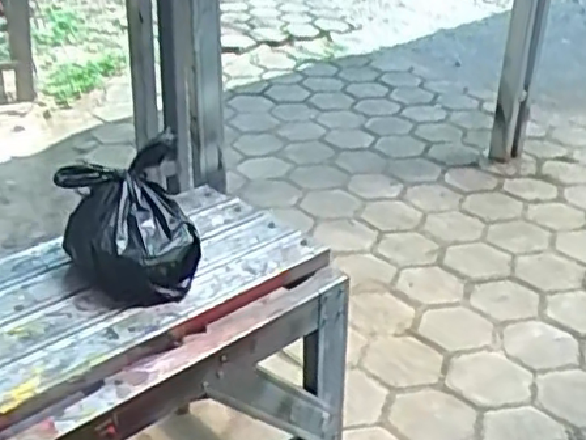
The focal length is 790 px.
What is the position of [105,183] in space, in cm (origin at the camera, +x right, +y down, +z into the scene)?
(-29.7, -5.7, 125.4)

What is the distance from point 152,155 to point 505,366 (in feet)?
3.510

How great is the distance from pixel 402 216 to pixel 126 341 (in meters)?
1.563

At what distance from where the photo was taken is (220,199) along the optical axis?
149.3cm

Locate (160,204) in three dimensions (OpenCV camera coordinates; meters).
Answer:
(-0.207, -0.023, 1.235)

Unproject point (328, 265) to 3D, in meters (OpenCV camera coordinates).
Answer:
(0.060, 0.075, 1.313)

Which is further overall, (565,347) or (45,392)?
(565,347)

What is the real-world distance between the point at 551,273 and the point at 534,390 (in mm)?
487

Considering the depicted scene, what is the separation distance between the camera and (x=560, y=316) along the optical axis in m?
2.068

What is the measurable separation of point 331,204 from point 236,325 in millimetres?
1427

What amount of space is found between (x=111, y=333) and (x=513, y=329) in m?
1.221

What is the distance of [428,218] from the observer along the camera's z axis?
8.186 ft

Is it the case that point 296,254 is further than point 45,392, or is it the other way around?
point 296,254

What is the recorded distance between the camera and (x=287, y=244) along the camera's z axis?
4.380ft

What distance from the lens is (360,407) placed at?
68.88 inches

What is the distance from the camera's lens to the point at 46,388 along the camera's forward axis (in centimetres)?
101.9

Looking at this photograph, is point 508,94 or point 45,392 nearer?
point 45,392

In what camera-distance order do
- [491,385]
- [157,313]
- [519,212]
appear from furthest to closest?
1. [519,212]
2. [491,385]
3. [157,313]

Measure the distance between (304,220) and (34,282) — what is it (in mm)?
1394

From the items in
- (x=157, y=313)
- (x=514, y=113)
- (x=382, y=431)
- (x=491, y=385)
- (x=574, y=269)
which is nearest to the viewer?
(x=157, y=313)

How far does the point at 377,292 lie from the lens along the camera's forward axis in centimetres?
211.5

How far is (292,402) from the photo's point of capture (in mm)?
1299

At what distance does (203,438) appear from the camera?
5.428 feet
